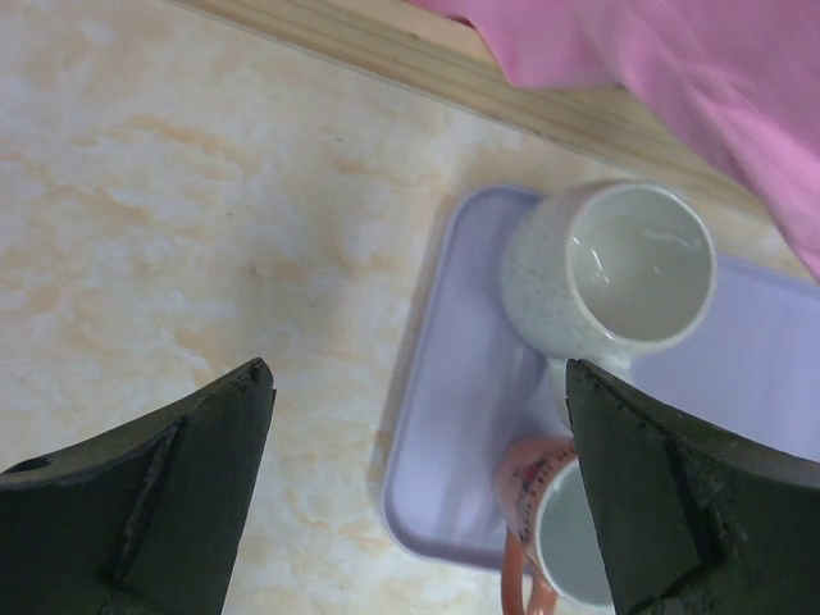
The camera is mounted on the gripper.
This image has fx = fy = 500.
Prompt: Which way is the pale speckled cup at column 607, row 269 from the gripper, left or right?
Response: right

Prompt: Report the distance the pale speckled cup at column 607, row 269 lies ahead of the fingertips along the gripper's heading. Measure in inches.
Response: 5.4in

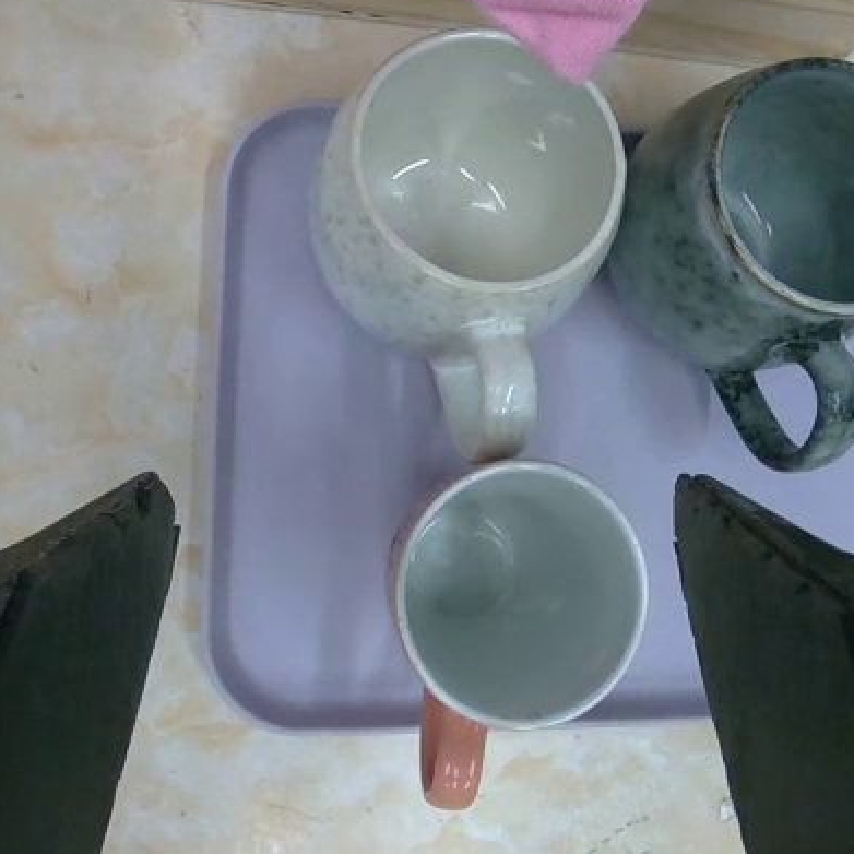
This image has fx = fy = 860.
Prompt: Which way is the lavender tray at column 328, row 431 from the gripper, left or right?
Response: left

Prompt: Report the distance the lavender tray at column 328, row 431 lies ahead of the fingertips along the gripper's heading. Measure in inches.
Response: 4.1in

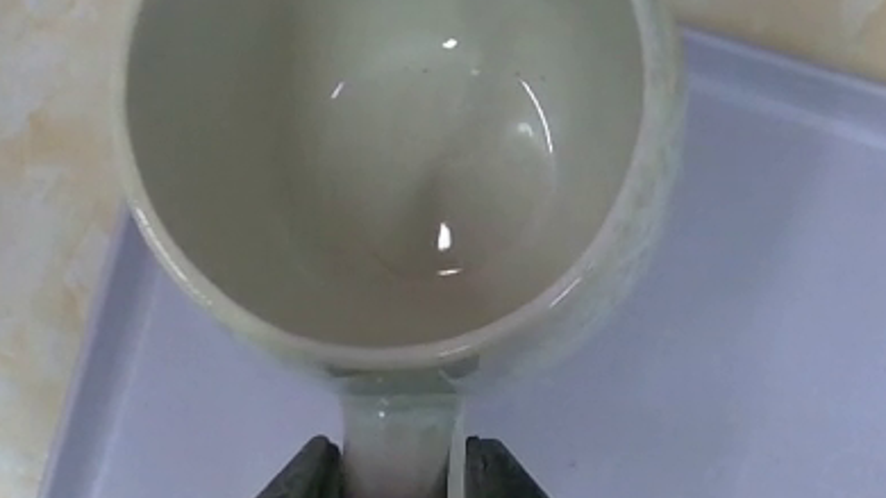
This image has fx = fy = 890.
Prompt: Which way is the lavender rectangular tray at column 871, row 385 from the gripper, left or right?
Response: right

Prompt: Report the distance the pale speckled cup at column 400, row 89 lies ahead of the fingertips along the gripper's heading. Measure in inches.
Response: 2.1in

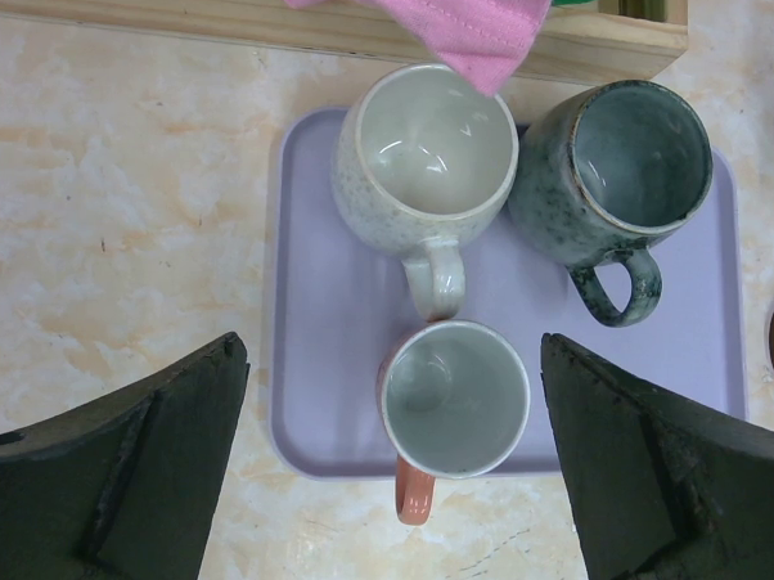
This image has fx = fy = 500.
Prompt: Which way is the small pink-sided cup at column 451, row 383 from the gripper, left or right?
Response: right

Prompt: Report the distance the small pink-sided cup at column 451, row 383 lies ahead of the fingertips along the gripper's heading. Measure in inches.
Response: 2.6in

